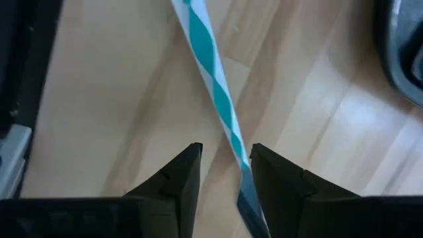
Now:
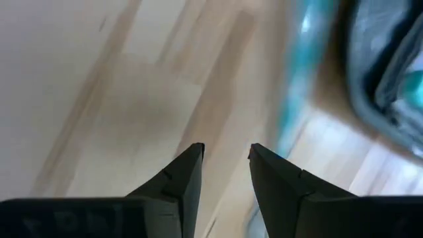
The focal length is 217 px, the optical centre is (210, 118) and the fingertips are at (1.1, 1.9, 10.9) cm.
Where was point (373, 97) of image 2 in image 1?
[410, 68]
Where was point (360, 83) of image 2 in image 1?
[398, 54]
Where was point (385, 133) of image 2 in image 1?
[421, 105]
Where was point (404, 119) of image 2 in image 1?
out of view
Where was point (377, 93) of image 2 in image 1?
[414, 65]
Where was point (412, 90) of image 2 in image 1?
out of view
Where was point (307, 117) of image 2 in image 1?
[343, 92]
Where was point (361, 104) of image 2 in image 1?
[397, 77]
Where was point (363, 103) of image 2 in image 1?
[400, 74]
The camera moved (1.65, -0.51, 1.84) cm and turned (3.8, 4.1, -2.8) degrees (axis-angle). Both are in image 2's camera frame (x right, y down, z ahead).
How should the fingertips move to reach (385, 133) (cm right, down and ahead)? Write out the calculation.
In image 1: (421, 105)
Lens distortion: small
With the camera's turn undone = (421, 105) rotated by (-3.8, -4.1, 2.8) degrees = (393, 129)
Shift in x = 393 − 385 = 8 px, too small to triangulate
Estimated depth ≈ 18.6 cm
Right of the camera ≈ 15.2 cm
Down from the camera ≈ 1.3 cm
From the fingertips = (right, down, depth) − fingertips = (15.2, 1.3, 18.6) − (1.1, 1.9, 10.9) = (14.1, -0.6, 7.7) cm
Between the fingers? no
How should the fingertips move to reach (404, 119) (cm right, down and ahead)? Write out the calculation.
In image 1: out of view, so can't triangulate
Estimated depth ≈ 18.4 cm
Right of the camera ≈ 16.7 cm
Down from the camera ≈ 0.1 cm
From the fingertips = (right, down, depth) − fingertips = (16.7, 0.1, 18.4) − (1.1, 1.9, 10.9) = (15.6, -1.8, 7.5) cm
Between the fingers? no
